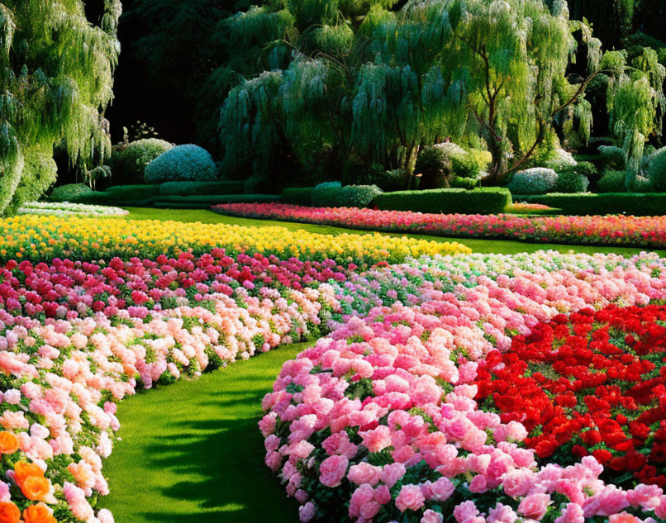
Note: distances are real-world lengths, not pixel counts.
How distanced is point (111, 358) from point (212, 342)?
2.83ft

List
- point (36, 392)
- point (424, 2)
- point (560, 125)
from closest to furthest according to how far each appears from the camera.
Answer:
point (36, 392) < point (424, 2) < point (560, 125)

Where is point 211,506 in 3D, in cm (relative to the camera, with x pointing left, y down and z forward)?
(55, 111, 328)

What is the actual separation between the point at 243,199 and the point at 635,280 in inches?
630

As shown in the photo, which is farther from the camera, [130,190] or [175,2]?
[175,2]

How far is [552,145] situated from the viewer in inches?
787

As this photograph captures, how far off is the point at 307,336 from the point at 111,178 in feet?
82.9

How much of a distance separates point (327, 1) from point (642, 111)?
461 inches

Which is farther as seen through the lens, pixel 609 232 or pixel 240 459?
pixel 609 232

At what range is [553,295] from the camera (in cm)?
603

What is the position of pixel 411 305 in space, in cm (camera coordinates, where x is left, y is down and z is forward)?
(-66, 36, 604)

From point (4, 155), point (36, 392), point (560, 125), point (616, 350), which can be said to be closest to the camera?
point (36, 392)

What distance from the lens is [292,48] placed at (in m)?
25.3

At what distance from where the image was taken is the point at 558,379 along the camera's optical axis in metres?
3.86

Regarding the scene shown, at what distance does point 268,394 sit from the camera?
4184mm

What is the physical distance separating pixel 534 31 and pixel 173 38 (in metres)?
18.9

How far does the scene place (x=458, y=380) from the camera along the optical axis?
13.0 ft

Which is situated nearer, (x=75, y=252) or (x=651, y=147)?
(x=75, y=252)

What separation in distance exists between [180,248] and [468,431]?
6039mm

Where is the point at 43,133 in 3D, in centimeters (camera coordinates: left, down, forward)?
(483, -214, 1216)

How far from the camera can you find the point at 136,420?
4.38m

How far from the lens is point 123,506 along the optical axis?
328 cm

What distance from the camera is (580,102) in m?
19.9
